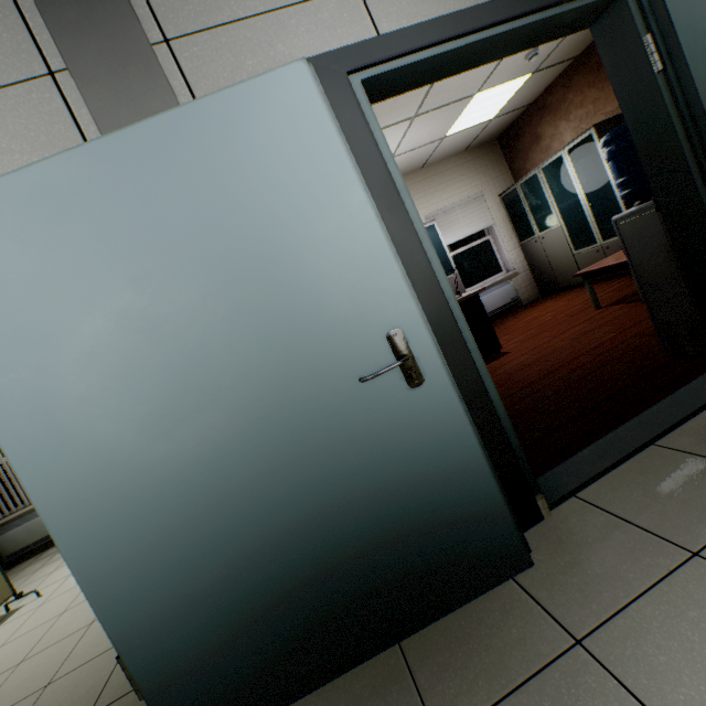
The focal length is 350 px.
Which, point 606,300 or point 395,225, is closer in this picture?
point 395,225

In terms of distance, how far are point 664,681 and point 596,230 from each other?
6147mm

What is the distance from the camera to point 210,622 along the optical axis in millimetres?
1222

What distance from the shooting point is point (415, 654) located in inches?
49.8

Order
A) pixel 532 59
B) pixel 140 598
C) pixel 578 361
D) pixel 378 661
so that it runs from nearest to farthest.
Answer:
pixel 140 598 < pixel 378 661 < pixel 578 361 < pixel 532 59

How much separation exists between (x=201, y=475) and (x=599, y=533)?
153 centimetres

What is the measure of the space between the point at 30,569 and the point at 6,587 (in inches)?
69.3

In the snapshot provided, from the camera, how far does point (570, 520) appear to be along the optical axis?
1.52 meters

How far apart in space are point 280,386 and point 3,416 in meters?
0.87

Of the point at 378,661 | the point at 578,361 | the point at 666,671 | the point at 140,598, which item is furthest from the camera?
the point at 578,361

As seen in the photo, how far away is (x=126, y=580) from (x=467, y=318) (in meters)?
4.13

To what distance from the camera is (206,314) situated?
3.91 feet

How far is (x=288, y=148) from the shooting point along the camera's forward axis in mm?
1205

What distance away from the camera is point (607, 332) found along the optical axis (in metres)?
3.52

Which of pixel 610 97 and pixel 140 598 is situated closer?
pixel 140 598

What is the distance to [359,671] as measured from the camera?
1.30 meters

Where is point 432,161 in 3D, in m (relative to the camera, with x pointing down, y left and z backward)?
(-3.66, -1.53, -6.74)

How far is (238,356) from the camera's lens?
121 cm

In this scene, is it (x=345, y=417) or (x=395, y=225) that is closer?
(x=345, y=417)

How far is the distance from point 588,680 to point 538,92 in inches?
296

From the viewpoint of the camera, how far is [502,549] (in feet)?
4.40

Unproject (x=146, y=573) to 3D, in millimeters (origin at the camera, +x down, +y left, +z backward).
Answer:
(743, 699, -1192)

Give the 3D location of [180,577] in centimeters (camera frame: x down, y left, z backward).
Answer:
(77, 59, -121)
